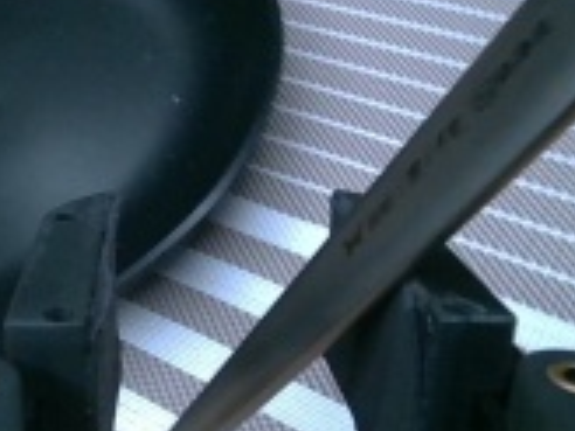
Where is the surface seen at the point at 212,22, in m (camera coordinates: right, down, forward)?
(-0.026, -0.065, 0.255)

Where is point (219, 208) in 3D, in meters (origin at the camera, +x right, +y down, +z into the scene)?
(-0.021, -0.002, 0.229)

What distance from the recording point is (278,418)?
192 mm

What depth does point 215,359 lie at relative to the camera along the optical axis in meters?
0.20

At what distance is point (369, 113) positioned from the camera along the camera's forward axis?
24.6 centimetres

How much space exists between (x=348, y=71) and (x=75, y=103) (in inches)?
3.60

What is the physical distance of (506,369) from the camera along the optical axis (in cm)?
7.6

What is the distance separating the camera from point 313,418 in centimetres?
19.2

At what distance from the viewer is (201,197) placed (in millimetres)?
201

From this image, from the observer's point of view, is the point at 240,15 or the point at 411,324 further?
the point at 240,15

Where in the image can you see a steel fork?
(471, 134)

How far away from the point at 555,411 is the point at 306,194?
0.538 ft

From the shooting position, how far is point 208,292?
214 millimetres

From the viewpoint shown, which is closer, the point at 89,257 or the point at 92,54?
the point at 89,257

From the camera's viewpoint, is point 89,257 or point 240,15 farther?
point 240,15

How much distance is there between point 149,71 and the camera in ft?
0.83

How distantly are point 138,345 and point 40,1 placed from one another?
0.489 feet
